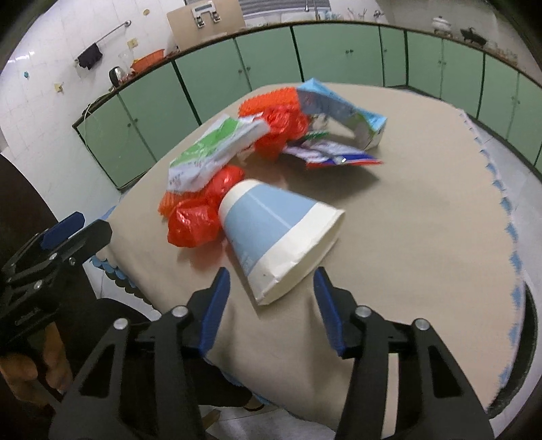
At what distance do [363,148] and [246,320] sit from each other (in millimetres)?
223

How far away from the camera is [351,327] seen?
7.1cm

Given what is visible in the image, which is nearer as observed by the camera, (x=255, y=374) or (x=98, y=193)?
(x=255, y=374)

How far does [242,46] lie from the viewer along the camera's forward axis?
101.1cm

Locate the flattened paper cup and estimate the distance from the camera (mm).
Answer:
(277, 233), 129 mm

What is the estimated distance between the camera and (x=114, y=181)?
1298 mm

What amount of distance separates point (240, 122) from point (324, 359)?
27.1cm

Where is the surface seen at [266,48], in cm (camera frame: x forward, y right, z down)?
(106.8, -4.6, -120.2)

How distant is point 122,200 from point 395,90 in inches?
24.47

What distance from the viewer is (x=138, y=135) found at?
1164 mm

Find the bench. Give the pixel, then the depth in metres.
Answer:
(423,209), 0.158 metres

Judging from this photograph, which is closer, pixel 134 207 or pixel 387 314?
pixel 387 314

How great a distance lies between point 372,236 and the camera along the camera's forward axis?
0.16 meters

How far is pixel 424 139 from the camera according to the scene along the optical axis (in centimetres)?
22.0

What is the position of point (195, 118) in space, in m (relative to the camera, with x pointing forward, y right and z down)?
(1.276, -0.550, -0.734)

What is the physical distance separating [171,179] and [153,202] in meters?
0.11

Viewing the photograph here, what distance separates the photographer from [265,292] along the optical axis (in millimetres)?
121

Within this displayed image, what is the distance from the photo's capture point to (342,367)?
10.3 centimetres

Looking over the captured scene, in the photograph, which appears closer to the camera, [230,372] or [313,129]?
[230,372]
